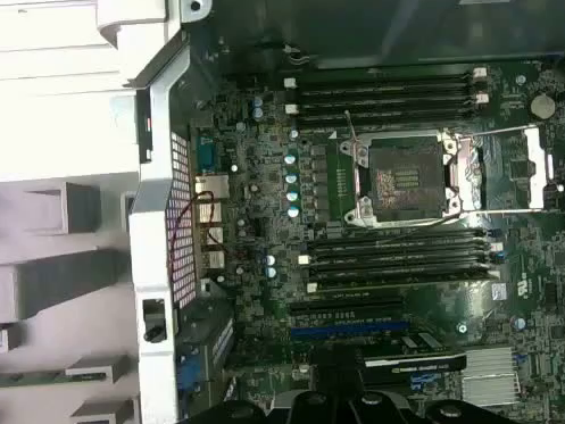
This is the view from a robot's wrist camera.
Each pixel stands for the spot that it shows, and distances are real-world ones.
Tell me how far it is between the point at (509, 186) and the point at (47, 363). Use a full sentence.
Answer:
A straight line from the point at (509, 186) to the point at (47, 363) would be 15.8 inches long.
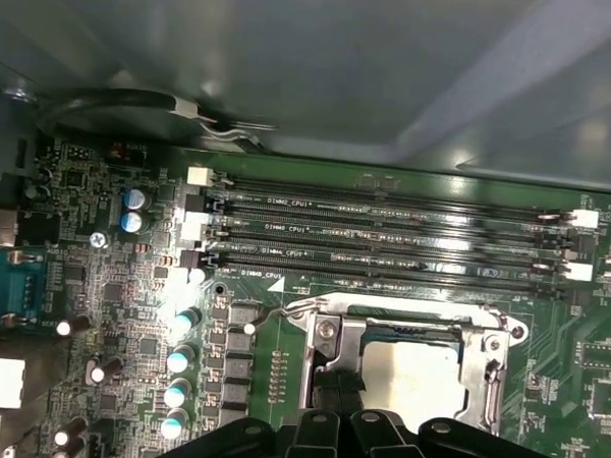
Tell me how far it is between the point at (466, 456) and the point at (238, 166). Use a full sentence.
Answer:
A straight line from the point at (466, 456) to the point at (238, 166) would be 4.9 inches long.
